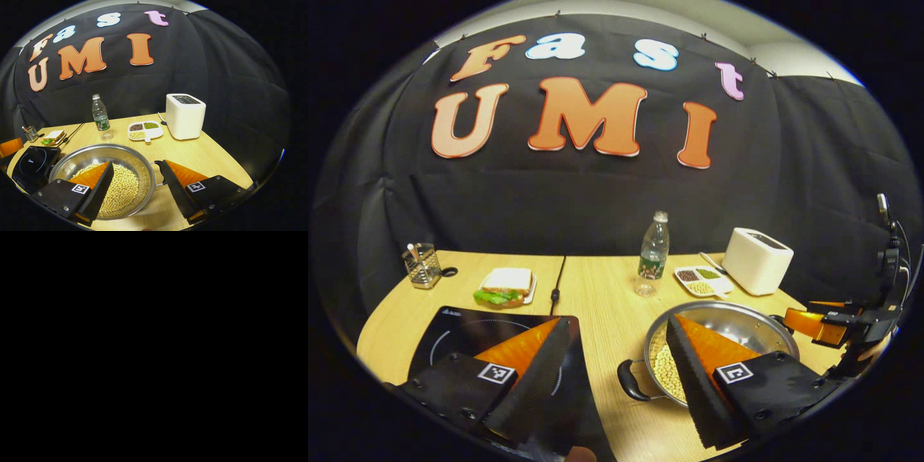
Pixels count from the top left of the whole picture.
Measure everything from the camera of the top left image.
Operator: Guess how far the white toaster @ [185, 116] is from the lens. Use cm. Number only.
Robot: 35.6
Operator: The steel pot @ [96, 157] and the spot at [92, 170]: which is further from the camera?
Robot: steel pot @ [96, 157]
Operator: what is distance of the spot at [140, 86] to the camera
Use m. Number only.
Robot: 0.662
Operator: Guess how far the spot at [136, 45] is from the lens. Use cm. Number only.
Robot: 53.2
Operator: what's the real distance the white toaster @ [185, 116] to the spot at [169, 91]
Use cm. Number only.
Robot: 42.0
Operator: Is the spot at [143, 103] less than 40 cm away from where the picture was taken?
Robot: no
